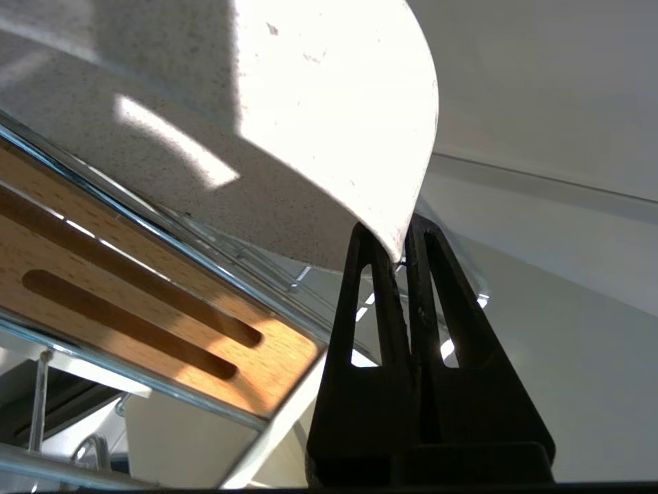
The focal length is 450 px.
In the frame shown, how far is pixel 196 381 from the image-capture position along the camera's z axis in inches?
7.50

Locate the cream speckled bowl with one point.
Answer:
[307,115]

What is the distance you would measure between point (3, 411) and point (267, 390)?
0.717 metres

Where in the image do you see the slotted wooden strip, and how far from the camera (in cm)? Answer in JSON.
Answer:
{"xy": [95, 274], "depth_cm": 15.8}

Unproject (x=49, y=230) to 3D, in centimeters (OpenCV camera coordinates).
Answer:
(-8.9, -0.5, 14.7)

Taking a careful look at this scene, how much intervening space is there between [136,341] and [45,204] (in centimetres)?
5.9

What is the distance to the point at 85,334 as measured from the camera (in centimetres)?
16.4

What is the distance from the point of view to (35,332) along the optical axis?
156 mm

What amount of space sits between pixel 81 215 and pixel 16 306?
36mm

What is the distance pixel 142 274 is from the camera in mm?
165

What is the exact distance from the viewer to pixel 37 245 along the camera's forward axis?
0.147m

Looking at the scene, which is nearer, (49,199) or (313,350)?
(49,199)

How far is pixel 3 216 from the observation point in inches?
5.54

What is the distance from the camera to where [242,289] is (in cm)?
18.3

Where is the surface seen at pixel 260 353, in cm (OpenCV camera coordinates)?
(-3.0, 4.6, 19.6)

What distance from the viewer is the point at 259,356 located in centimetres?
19.7

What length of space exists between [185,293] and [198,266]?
1.2 cm
